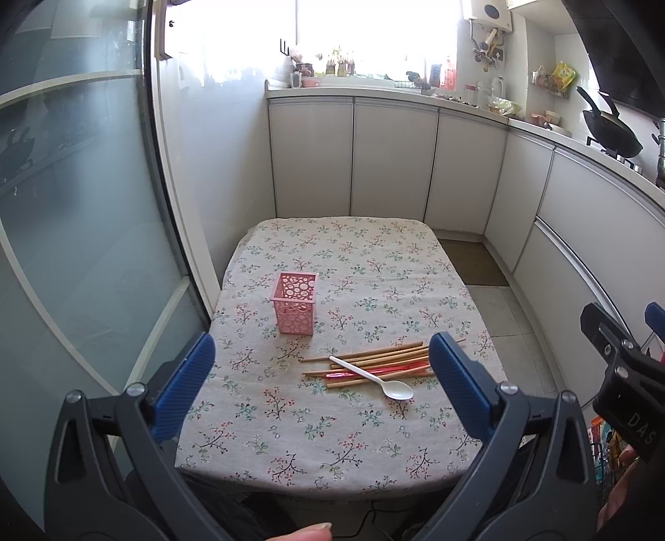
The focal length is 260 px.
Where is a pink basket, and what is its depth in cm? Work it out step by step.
Location: (299, 314)
Edge pixels: (291, 333), (294, 271)
Span in pixels = sqrt((294 - 291)**2 + (333 - 271)**2) = 62 px
Real span ~ 11.5 cm
Depth = focal length * real span / span in pixels = 260 * 11.5 / 62 = 48.2 cm
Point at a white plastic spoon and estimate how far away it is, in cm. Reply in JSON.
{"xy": [395, 389], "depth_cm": 37.1}
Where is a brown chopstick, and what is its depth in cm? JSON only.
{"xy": [414, 344], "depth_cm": 44.7}
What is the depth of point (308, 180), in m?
1.20
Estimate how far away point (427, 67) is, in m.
1.11
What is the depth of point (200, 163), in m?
0.59
